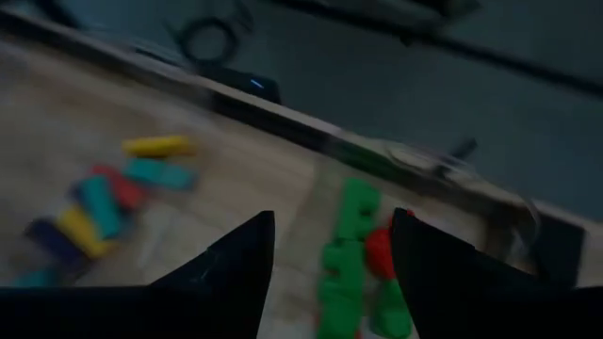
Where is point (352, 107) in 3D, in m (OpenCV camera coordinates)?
(0.208, -0.272, 1.325)

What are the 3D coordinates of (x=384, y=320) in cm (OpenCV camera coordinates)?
(6.9, 12.9, 26.2)

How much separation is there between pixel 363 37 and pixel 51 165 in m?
1.379

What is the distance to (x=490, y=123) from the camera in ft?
4.122

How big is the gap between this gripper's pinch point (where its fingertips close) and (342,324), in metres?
0.160

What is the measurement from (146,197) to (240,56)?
4.104ft

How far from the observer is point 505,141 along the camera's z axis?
122.5 cm

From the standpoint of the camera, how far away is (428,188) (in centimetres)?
32.9

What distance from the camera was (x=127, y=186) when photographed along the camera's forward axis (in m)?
0.346

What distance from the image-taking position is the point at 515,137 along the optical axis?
122.9 centimetres

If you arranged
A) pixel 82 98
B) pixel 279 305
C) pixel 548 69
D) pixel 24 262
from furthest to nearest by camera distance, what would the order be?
pixel 548 69 → pixel 82 98 → pixel 24 262 → pixel 279 305

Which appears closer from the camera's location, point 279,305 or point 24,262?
point 279,305

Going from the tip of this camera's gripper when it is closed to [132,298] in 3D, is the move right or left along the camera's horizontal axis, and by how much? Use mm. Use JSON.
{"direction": "left", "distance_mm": 30}

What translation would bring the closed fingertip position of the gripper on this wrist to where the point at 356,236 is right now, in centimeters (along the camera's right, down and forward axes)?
(3.9, 4.5, 18.4)

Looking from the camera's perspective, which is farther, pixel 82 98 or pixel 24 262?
pixel 82 98

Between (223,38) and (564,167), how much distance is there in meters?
1.586

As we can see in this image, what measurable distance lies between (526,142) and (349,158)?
3.976 feet

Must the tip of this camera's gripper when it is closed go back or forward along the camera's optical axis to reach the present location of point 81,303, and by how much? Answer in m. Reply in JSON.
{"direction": "back", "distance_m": 0.074}

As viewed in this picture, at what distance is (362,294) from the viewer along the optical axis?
0.889 ft

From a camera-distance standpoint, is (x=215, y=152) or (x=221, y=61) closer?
(x=215, y=152)

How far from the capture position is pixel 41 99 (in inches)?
16.60

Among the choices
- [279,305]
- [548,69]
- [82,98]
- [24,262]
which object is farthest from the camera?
[548,69]

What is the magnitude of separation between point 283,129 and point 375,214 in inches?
5.74

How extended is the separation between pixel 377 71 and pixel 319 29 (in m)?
0.363

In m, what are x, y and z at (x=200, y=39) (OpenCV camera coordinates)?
(-0.522, -0.657, 1.516)

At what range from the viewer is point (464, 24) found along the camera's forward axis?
144.9 cm

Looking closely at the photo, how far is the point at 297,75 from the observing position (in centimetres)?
140.0
